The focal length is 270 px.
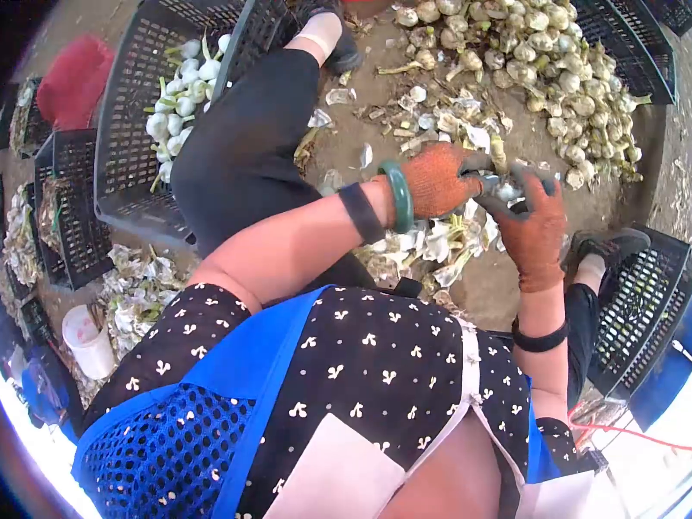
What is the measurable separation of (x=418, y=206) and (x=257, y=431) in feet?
0.68

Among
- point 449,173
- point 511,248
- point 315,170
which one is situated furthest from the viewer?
point 315,170

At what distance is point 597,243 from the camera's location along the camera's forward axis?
1.461ft

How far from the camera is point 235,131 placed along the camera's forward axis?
25.4cm

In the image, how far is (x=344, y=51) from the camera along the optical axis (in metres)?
0.39

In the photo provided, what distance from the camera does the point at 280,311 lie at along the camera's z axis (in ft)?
0.60

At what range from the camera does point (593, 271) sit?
1.430 ft

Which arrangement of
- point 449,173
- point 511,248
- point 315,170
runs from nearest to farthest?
1. point 449,173
2. point 511,248
3. point 315,170

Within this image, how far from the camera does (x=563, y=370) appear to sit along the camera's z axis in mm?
228

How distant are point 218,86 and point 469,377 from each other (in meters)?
0.41

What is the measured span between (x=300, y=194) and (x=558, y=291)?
32.0cm

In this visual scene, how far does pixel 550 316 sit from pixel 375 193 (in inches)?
9.65

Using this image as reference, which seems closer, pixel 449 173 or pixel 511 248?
pixel 449 173

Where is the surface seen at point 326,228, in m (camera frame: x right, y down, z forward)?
(-0.018, -0.027, 0.234)

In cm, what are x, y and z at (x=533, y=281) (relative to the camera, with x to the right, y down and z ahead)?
(20.5, 2.6, 23.8)

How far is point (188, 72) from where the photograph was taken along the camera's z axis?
375mm

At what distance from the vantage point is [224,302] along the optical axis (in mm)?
191

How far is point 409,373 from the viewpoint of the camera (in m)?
0.15

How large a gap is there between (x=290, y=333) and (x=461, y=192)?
18.9cm

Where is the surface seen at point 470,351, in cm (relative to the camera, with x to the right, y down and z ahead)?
(9.4, 7.3, 18.1)

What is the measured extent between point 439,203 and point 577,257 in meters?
0.62

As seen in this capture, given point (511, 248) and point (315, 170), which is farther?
point (315, 170)
